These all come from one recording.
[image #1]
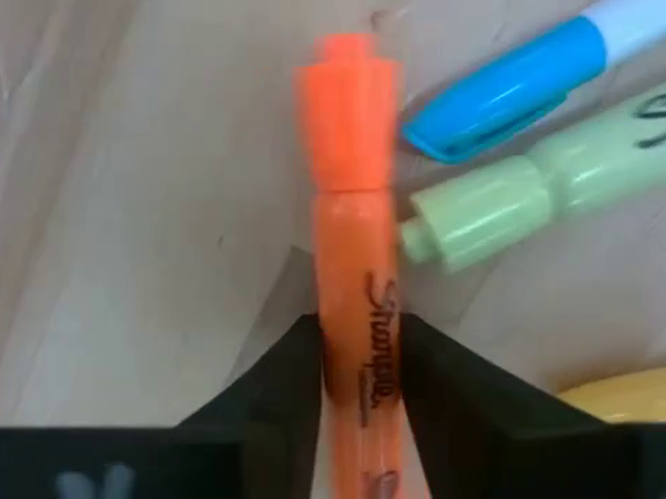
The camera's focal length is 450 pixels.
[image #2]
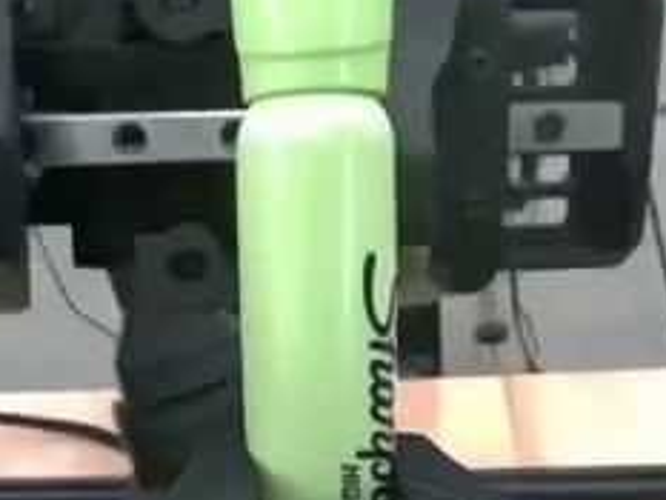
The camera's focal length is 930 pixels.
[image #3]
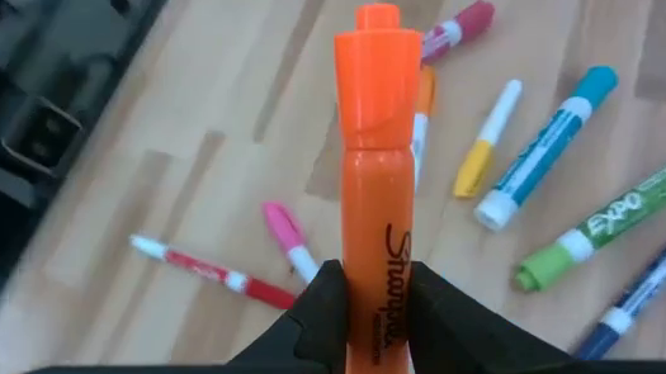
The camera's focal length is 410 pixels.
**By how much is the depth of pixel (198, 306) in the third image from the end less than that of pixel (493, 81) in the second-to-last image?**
72 millimeters

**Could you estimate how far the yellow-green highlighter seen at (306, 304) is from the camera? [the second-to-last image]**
89 millimeters

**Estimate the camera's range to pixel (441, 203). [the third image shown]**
244 millimeters

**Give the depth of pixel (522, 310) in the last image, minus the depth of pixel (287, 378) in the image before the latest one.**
124 millimeters

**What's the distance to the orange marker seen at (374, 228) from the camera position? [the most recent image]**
85 millimeters

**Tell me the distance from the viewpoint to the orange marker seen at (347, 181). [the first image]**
81 millimeters

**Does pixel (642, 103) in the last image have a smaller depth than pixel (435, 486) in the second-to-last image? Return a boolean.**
false

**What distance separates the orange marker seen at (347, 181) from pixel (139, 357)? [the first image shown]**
63 millimeters

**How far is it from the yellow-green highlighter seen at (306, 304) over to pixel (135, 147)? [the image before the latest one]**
97 millimeters

